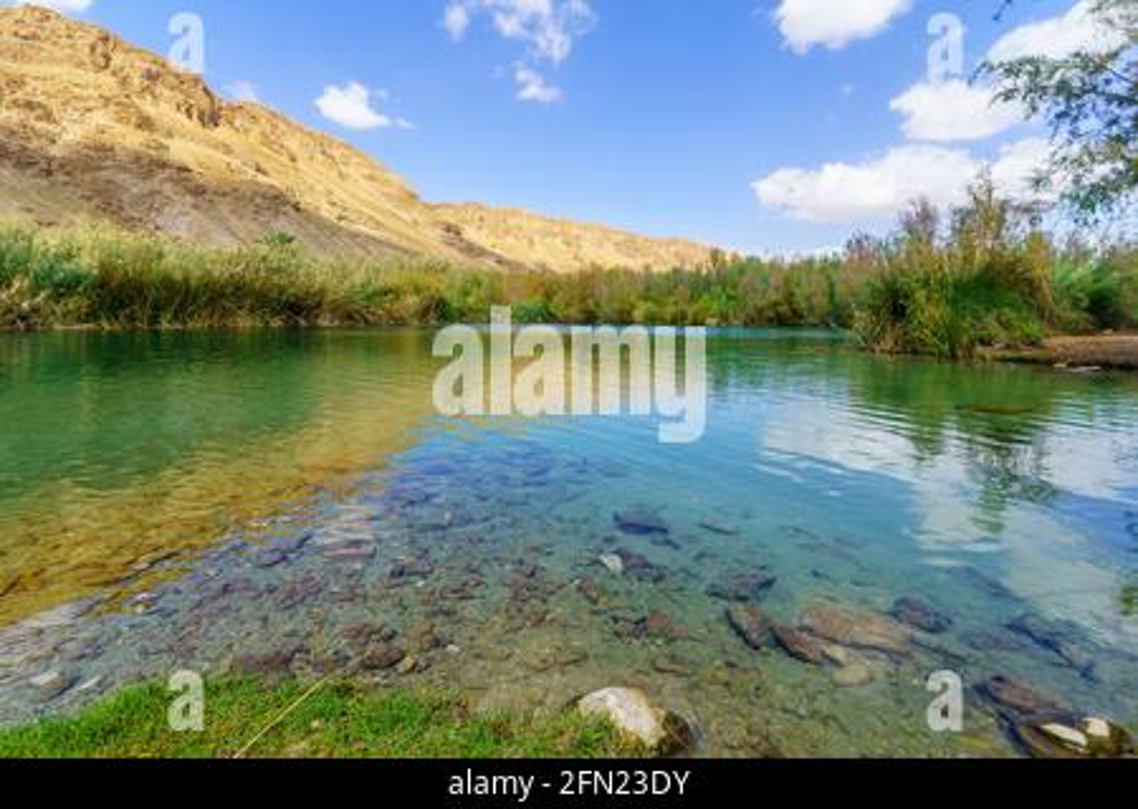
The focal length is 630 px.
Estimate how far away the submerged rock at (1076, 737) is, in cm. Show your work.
Edge pixels: (1016, 738), (1131, 735)
Real size ≈ 38.3 cm
Size in pixels = √((1131 − 1016)² + (738 − 735)²) = 115 px
Depth = focal length × real size / size in pixels = 630 × 38.3 / 115 = 209.8 cm
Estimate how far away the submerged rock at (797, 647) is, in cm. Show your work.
Edge pixels: (770, 630), (825, 660)
Real size ≈ 26.8 cm
Size in pixels = √((825 − 770)² + (660 − 630)²) = 63 px
Depth = focal length × real size / size in pixels = 630 × 26.8 / 63 = 268.0 cm
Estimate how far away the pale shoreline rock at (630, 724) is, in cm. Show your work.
Edge pixels: (588, 692), (691, 748)
Real size ≈ 39.8 cm
Size in pixels = √((691 − 588)² + (748 − 692)²) = 117 px
Depth = focal length × real size / size in pixels = 630 × 39.8 / 117 = 214.3 cm
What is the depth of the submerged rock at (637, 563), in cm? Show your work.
Edge pixels: (619, 558), (666, 571)
Real size ≈ 27.0 cm
Size in pixels = √((666 − 619)² + (571 − 558)²) = 49 px
Depth = focal length × real size / size in pixels = 630 × 27.0 / 49 = 347.1 cm
